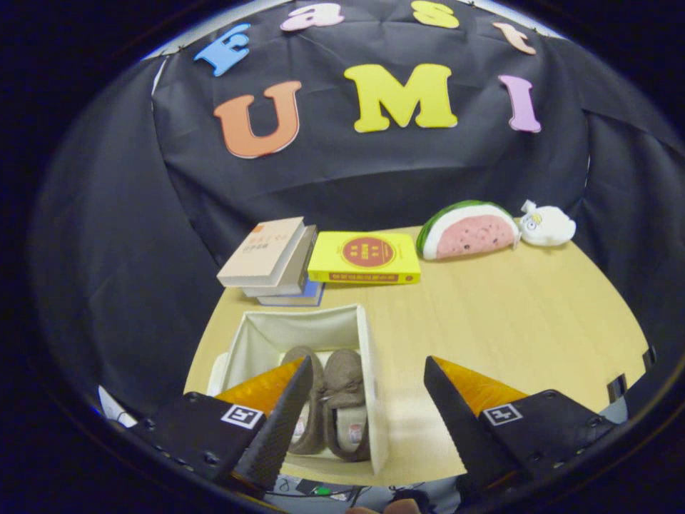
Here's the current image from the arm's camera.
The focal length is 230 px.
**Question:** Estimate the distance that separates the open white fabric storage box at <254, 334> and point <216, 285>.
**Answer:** 0.769m.

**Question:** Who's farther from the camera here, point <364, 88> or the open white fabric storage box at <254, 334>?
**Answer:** Point <364, 88>.

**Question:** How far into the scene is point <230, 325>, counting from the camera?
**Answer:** 0.519m.

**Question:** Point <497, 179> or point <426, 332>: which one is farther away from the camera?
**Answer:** Point <497, 179>.

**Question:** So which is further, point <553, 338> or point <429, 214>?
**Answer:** Point <429, 214>.

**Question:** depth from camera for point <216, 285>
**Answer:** 0.967m.

